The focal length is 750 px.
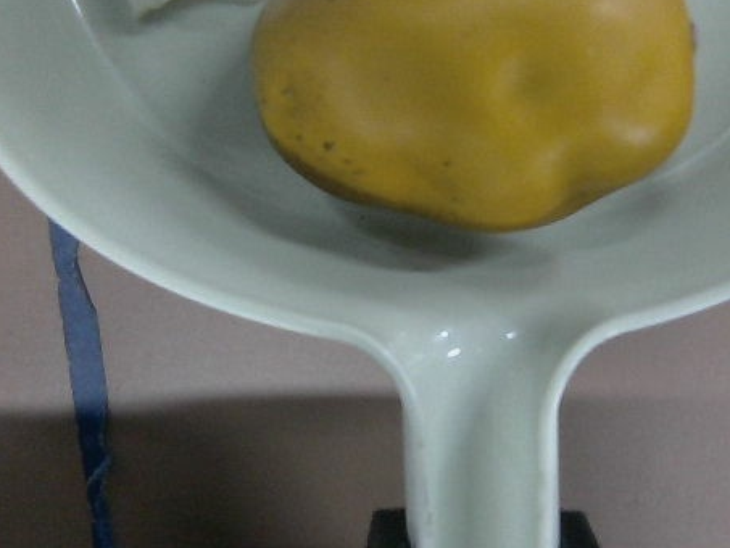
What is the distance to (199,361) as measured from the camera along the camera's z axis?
22.6cm

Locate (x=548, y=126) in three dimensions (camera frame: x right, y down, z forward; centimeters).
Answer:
(3.4, -2.7, 13.5)

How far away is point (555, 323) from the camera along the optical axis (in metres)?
0.149

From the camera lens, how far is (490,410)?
0.147 m

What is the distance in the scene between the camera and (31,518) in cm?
24.2

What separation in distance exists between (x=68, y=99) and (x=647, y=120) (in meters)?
0.124

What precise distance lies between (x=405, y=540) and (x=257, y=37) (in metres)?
0.103

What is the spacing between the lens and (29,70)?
0.543ft

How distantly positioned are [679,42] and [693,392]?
122mm

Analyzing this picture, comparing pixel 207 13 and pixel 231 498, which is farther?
pixel 231 498

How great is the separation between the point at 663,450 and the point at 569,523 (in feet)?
0.314

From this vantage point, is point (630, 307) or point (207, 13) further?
point (207, 13)

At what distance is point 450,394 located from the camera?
14.8 centimetres

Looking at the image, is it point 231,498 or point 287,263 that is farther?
point 231,498

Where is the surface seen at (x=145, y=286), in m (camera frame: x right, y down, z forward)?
(-0.063, 0.004, 0.221)

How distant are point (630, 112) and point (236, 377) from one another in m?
0.140

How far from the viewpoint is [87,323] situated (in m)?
0.225

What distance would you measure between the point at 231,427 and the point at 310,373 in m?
0.030

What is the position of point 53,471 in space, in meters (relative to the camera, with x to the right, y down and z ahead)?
(-0.095, 0.061, 0.237)

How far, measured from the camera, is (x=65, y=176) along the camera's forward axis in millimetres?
154

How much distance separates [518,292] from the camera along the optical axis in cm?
16.0

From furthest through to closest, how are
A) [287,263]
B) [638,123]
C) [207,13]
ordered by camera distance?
[207,13] → [287,263] → [638,123]

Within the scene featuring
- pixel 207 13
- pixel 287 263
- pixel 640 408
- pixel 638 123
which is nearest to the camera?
pixel 638 123
